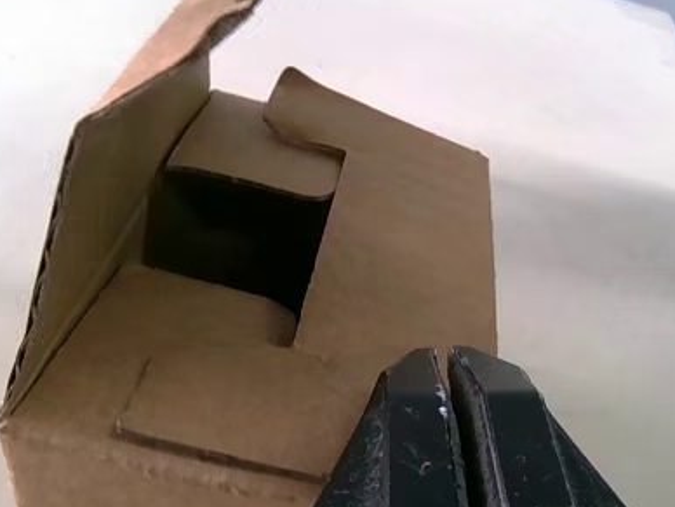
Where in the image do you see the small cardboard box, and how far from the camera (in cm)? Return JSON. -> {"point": [246, 474], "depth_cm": 9}
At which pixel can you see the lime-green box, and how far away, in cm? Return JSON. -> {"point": null, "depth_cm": null}
